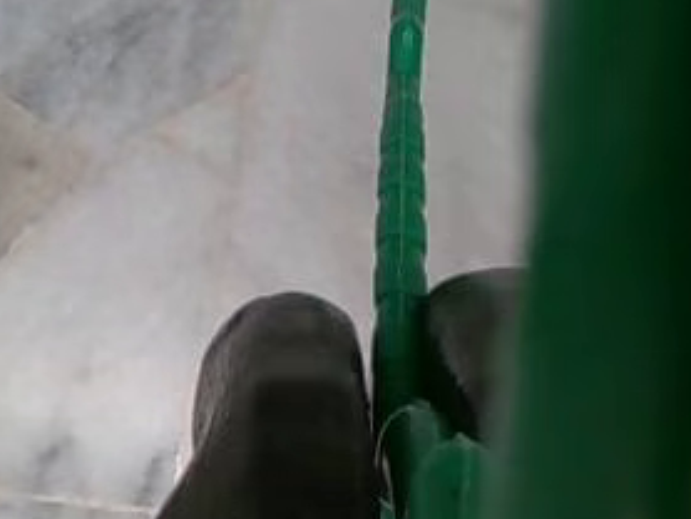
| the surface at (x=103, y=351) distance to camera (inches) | 27.1 |
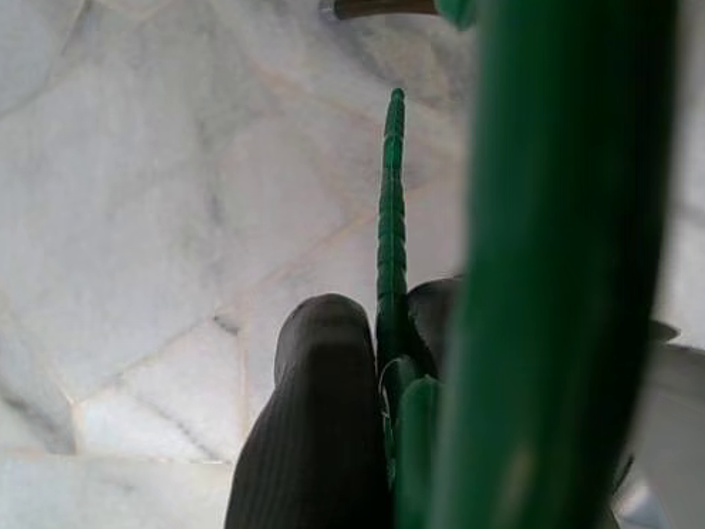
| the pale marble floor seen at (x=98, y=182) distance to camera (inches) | 25.6 |
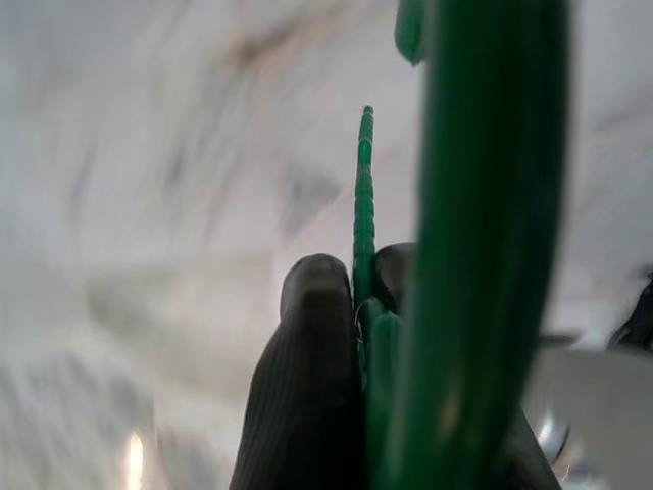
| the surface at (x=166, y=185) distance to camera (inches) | 29.9 |
